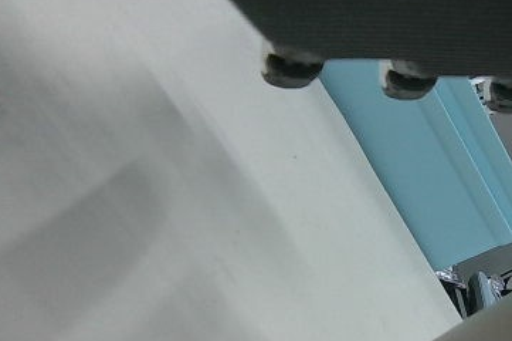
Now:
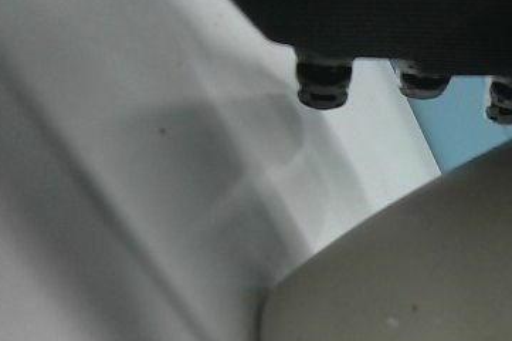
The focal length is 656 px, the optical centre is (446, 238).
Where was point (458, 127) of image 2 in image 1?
[446, 229]
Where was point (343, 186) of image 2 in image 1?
[347, 340]
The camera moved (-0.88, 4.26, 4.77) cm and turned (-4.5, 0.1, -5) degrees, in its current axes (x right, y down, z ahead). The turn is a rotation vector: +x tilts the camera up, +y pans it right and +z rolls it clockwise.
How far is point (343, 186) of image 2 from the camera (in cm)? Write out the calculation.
In image 1: (347, 340)
Lens distortion: small
Without the rotation = (347, 340) rotated by (4.5, -0.1, 5) degrees = (340, 279)
Parallax in y = 279 - 186 = 93 px
Pixels from centre = 279 - 238 = 41 px
Depth = (focal length * move down - pixels from centre * move ahead) / parallax = (656 * 4.26 - 41 * 4.77) / 93 = (2794.56 - 195.57) / 93 = 2598.99 / 93 = 27.9 cm
